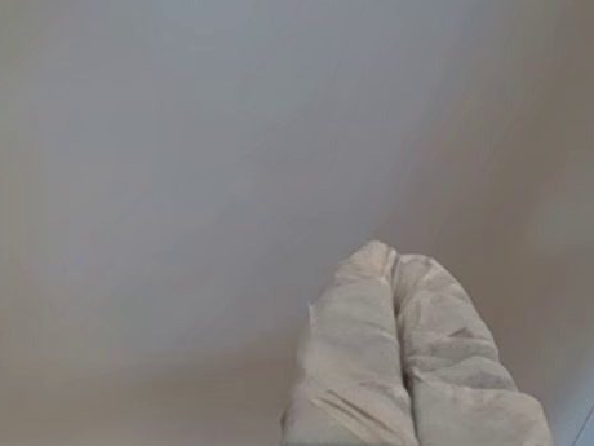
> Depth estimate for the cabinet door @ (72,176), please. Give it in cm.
31.9 cm.
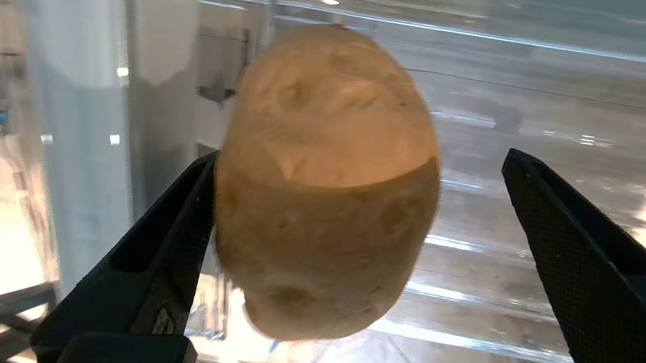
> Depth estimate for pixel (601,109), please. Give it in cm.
14.5 cm.
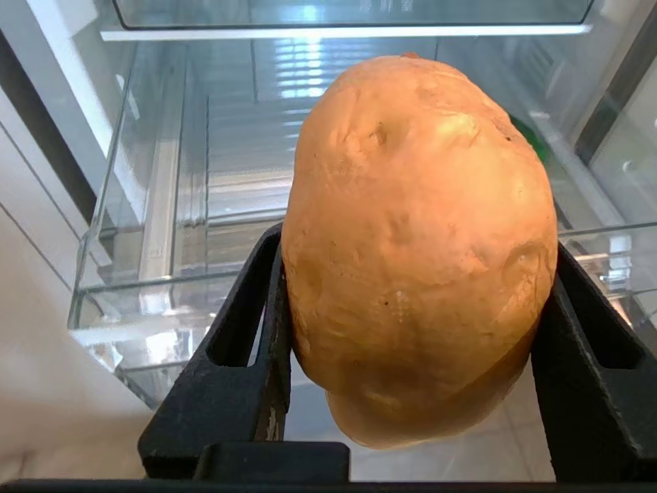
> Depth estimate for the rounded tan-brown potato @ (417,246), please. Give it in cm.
7.3 cm.
